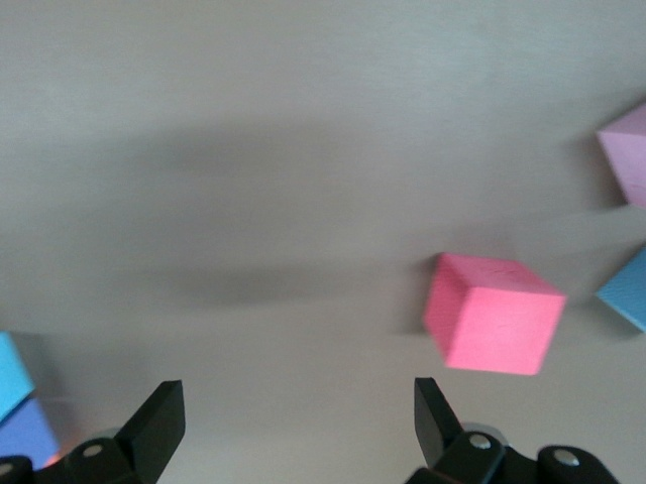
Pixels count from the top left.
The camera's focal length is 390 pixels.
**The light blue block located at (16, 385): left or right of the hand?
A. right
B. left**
B

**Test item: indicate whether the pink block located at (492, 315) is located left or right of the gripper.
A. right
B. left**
A

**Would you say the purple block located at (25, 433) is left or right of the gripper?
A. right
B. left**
B

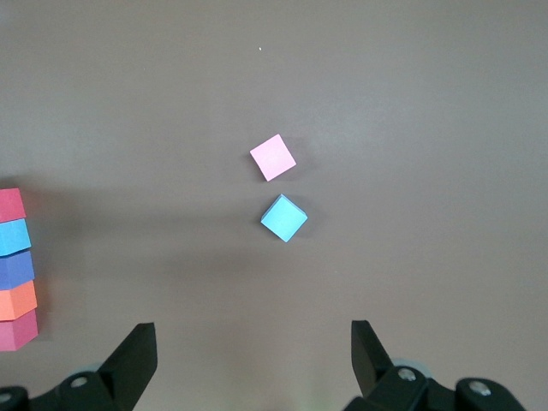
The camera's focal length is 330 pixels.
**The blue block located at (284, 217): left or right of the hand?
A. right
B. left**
A

